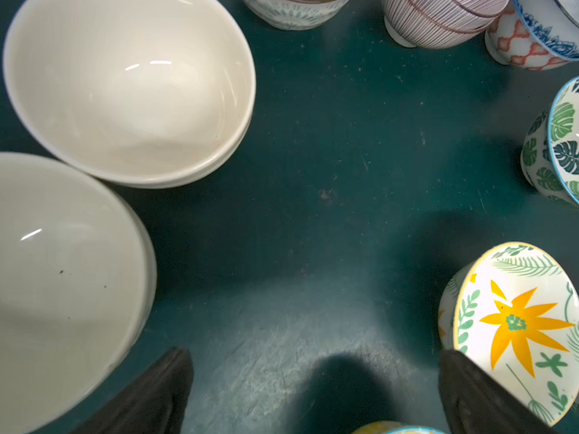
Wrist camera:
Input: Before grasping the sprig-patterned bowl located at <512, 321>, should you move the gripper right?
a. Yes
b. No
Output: a
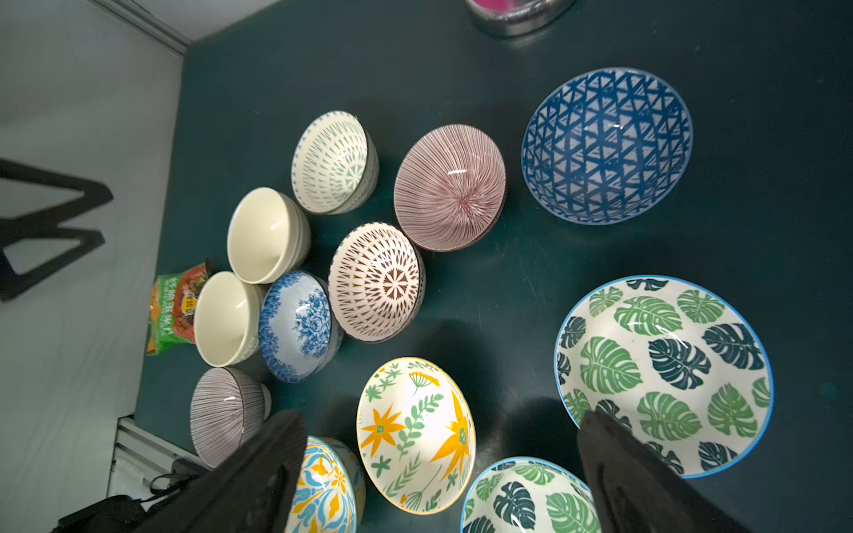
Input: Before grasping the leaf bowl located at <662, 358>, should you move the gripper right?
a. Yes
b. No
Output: a
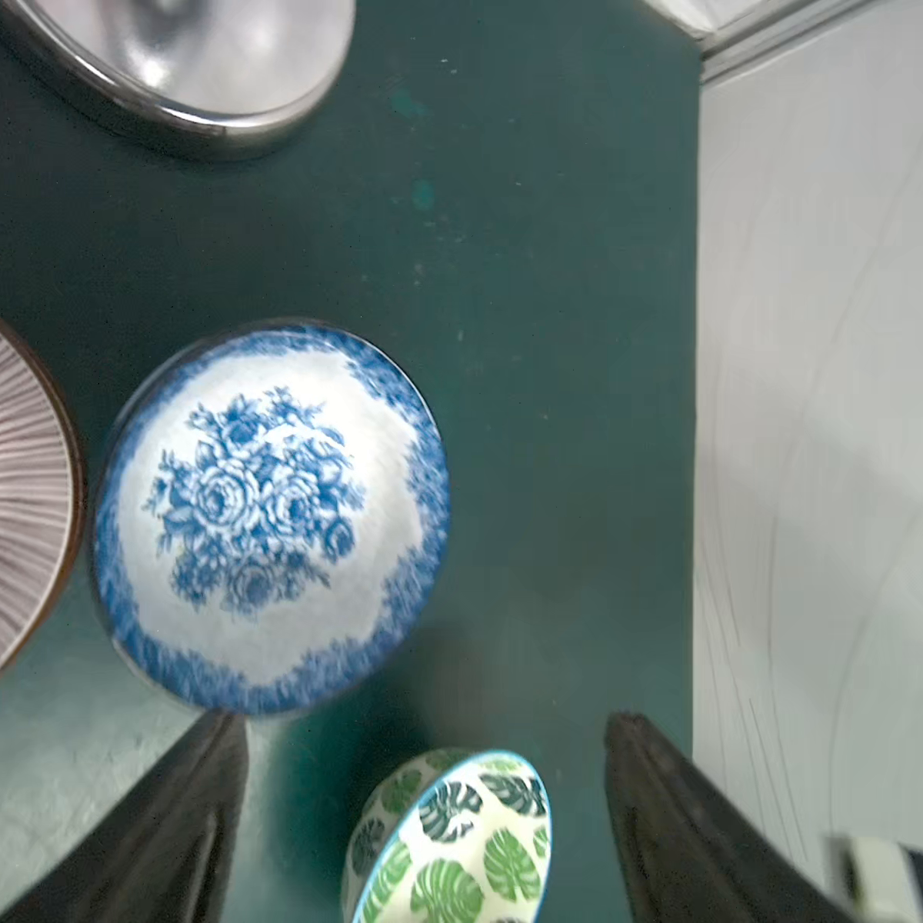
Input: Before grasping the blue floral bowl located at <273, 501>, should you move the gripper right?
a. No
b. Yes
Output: a
